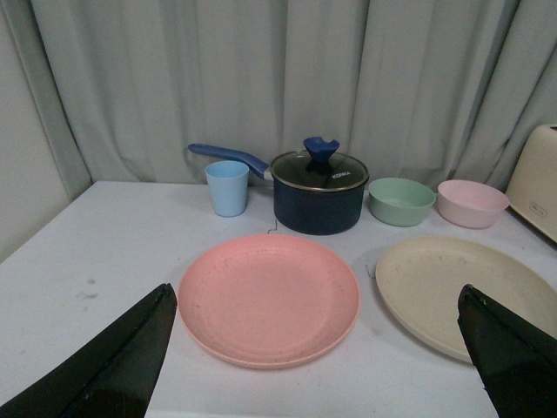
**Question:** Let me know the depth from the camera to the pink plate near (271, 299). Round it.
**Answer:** 18 in

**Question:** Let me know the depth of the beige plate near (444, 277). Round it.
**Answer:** 19 in

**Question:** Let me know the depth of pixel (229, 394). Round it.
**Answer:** 13 in

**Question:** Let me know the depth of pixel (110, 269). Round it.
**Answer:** 20 in

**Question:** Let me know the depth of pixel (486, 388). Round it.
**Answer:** 3 in

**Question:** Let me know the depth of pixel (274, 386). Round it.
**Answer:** 14 in

